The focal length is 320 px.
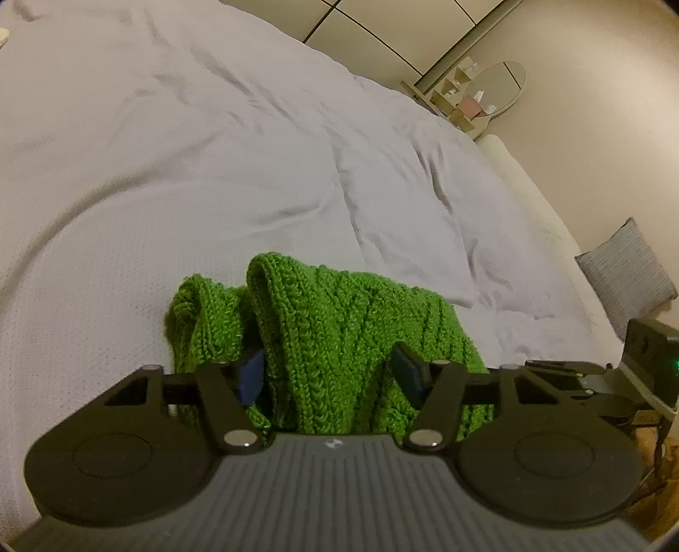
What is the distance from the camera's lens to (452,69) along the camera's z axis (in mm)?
1679

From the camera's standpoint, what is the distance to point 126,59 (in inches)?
8.87

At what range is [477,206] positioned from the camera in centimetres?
66.0

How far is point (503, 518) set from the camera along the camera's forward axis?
0.116 feet

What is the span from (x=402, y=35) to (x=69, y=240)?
2102mm

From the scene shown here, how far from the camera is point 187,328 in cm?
13.7

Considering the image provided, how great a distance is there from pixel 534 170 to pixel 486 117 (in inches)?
17.94

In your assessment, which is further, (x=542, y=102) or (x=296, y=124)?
(x=542, y=102)

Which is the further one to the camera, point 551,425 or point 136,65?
point 136,65

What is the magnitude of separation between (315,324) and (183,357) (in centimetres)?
6.7

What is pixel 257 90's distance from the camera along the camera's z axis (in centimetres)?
38.2

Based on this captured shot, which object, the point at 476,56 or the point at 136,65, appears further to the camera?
the point at 476,56

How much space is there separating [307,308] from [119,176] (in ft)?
0.534

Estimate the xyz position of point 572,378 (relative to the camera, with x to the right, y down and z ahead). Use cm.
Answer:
(19.0, 8.4, 19.5)

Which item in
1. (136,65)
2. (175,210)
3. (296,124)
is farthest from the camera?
(296,124)

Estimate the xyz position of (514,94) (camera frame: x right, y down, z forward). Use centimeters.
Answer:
(102.4, -104.9, 141.0)

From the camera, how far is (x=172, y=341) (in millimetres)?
140

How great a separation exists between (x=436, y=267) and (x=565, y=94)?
1.613m

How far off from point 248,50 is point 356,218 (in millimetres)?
387

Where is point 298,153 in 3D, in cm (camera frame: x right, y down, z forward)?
(-5.0, -15.1, 37.4)

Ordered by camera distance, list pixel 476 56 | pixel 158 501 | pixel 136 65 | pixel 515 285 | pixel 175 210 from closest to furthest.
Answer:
1. pixel 158 501
2. pixel 175 210
3. pixel 136 65
4. pixel 515 285
5. pixel 476 56

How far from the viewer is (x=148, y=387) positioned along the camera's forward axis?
0.250 feet

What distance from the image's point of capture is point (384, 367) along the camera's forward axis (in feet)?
0.471
